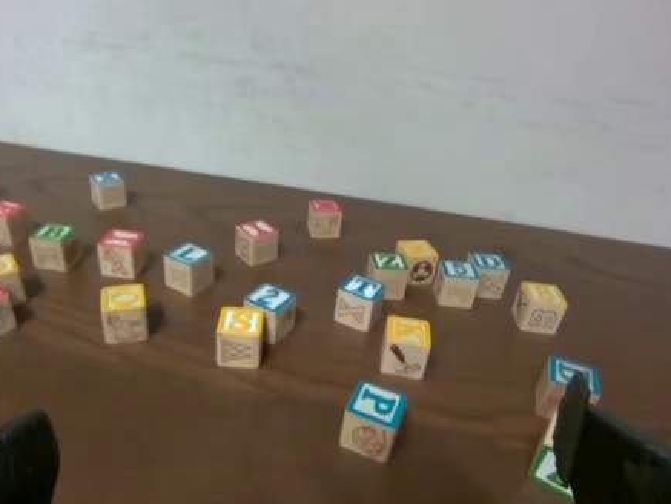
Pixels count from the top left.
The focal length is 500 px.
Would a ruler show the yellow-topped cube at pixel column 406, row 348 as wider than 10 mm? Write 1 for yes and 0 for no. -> 1
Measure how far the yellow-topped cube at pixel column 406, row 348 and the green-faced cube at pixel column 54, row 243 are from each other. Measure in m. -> 0.298 m
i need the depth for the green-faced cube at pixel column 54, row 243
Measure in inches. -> 16.3 in
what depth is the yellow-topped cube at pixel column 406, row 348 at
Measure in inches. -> 13.4 in
